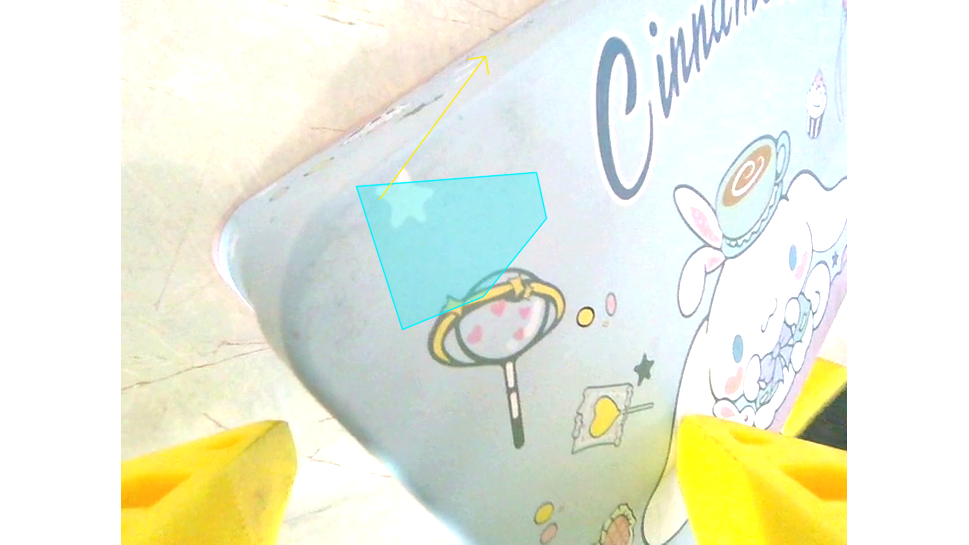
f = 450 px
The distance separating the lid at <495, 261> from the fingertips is 43 millimetres.
